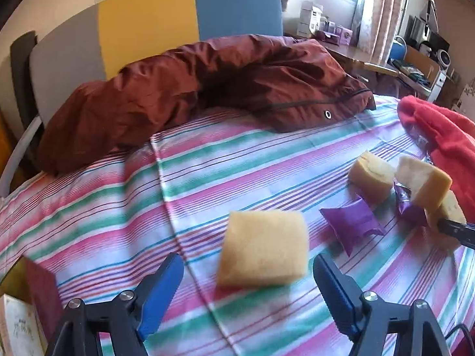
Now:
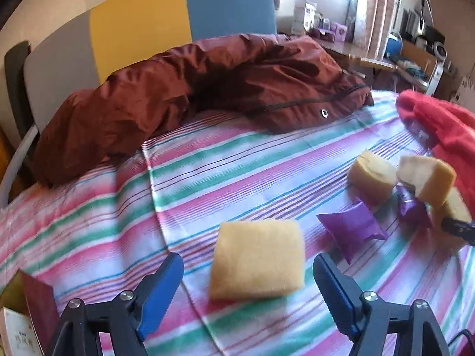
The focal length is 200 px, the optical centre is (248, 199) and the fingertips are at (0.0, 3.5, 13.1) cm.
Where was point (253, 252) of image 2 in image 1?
[261, 241]
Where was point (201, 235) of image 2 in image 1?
[209, 224]
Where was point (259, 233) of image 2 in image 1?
[267, 223]
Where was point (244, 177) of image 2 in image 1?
[250, 171]
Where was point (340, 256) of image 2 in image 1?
[340, 248]
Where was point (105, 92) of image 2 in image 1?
[118, 83]
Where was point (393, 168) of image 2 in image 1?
[392, 169]
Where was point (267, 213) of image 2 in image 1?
[273, 205]
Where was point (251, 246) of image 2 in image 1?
[259, 235]
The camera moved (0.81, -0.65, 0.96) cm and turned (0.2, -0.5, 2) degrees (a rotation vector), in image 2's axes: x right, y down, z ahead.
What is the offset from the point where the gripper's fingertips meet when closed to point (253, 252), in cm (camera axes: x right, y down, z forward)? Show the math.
Same point in image 1: (261, 241)
Lens distortion: small
With the camera's turn undone = (261, 241) rotated by (-0.2, 0.5, -2) degrees = (264, 241)
Shift in x = 264 - 253 = 11 px
Pixels from centre = 264 - 248 = 16 px
Depth = (focal length * move right - pixels from centre * move ahead) / shift = (200 * 0.81 - 16 * 0.96) / 11 = (162 - 15.36) / 11 = 146.64 / 11 = 13.3 cm
Right of the camera = (x - centre x) * depth / focal length = (253 - 248) * 13.3 / 200 = 0.3 cm
Down from the camera = (y - centre y) * depth / focal length = (252 - 199) * 13.3 / 200 = 3.5 cm
From the fingertips = (right, down, depth) - fingertips = (0.3, 3.5, 13.3) - (0.0, 3.5, 13.1) = (0.3, 0.0, 0.2) cm
Between the fingers? yes
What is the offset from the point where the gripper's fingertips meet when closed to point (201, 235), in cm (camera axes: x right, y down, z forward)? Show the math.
Same point in image 1: (209, 224)
Lens distortion: small
With the camera's turn undone = (209, 224) rotated by (-0.2, 0.5, -2) degrees = (212, 226)
Shift in x = 212 - 201 = 11 px
Pixels from centre = 212 - 248 = -36 px
Depth = (focal length * move right - pixels from centre * move ahead) / shift = (200 * 0.81 - (-36) * 0.96) / 11 = (162 - (-34.56)) / 11 = 196.56 / 11 = 17.9 cm
Right of the camera = (x - centre x) * depth / focal length = (201 - 248) * 17.9 / 200 = -4.2 cm
Down from the camera = (y - centre y) * depth / focal length = (235 - 199) * 17.9 / 200 = 3.2 cm
From the fingertips = (right, down, depth) - fingertips = (-4.2, 3.2, 17.9) - (0.0, 3.5, 13.1) = (-4.2, -0.3, 4.8) cm
Between the fingers? no
